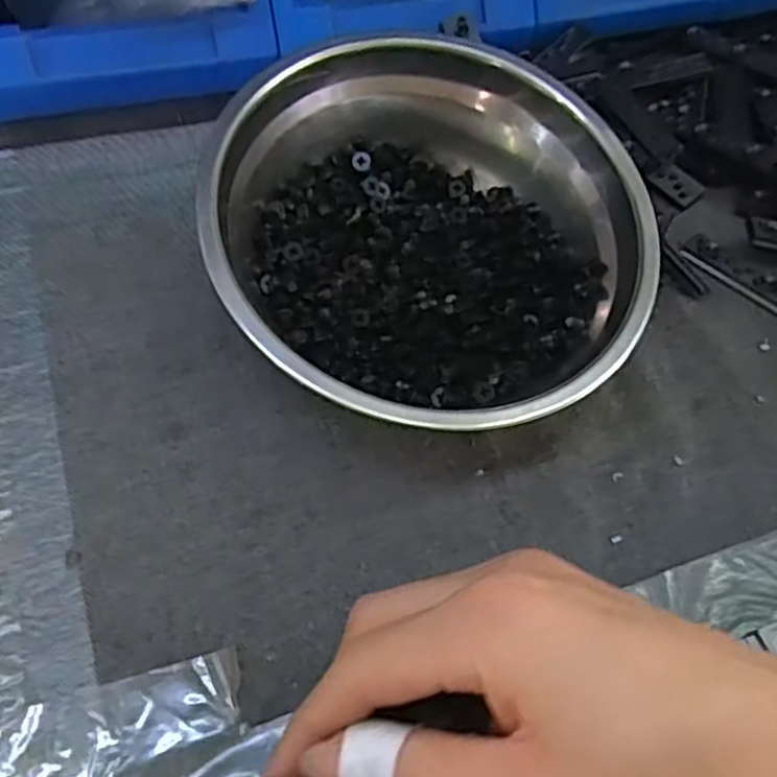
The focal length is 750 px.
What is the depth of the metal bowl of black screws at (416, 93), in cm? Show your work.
Endpoints: (198, 232), (657, 232)
True span ≈ 20.6 cm
Span in the image = 657 - 198 = 459 px
Depth = focal length * true span / span in the image = 750 * 20.6 / 459 = 33.7 cm
